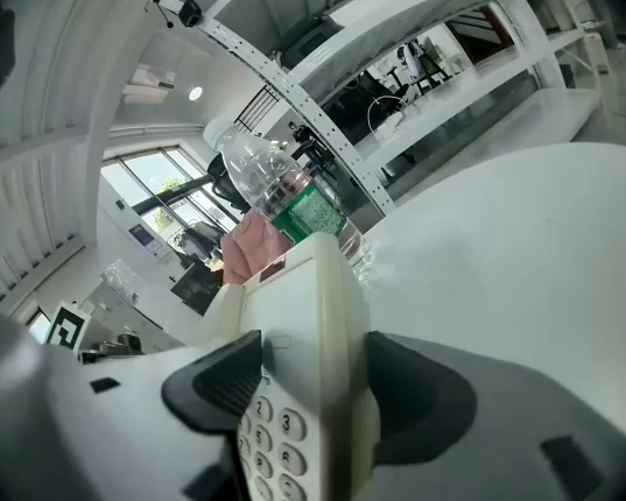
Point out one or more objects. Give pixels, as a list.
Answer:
- telephone (319, 329)

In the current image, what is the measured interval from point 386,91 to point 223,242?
284.9cm

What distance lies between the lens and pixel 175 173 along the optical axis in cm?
443.4

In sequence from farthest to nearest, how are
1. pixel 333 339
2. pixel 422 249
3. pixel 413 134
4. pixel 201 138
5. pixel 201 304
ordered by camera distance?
pixel 201 138 > pixel 201 304 > pixel 413 134 > pixel 422 249 > pixel 333 339

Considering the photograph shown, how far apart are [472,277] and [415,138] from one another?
57.4cm

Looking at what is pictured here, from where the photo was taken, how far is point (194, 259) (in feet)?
10.494

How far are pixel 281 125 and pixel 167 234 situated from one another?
529.0 centimetres

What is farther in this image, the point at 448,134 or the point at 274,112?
the point at 274,112

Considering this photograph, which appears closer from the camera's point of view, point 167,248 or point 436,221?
point 436,221

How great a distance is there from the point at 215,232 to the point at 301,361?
4.407 meters

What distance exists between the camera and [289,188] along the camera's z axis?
15.1 centimetres

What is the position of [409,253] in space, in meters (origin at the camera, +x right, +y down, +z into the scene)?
(0.100, 0.003, 0.169)

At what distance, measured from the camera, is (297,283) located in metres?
0.095

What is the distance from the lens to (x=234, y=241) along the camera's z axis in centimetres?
127.3

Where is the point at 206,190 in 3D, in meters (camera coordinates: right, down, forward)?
(-3.603, -2.040, 5.247)

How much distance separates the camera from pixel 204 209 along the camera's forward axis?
15.786 feet

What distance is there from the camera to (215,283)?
3.162 metres

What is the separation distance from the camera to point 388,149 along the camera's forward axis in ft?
1.653
